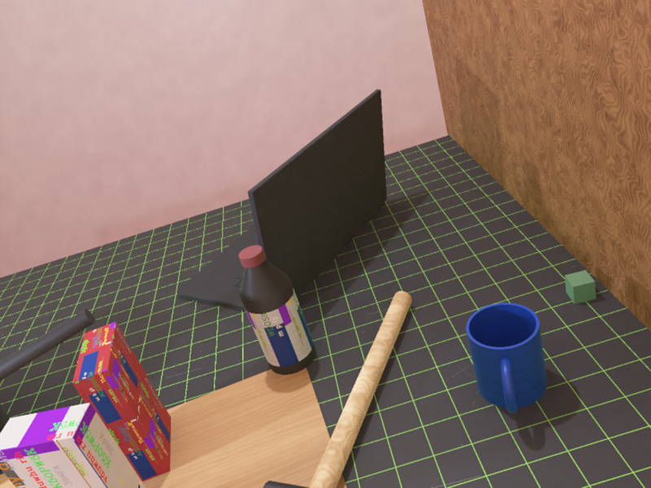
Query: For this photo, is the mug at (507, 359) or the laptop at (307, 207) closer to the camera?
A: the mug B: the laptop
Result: A
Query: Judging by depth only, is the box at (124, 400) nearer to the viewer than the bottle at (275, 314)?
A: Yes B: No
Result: A
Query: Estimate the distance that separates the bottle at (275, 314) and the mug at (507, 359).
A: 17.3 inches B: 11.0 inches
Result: B
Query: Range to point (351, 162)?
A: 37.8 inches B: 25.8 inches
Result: A
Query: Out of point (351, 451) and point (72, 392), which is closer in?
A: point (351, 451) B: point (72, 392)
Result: A
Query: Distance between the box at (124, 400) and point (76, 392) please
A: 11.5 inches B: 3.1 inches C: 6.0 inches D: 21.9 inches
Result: A
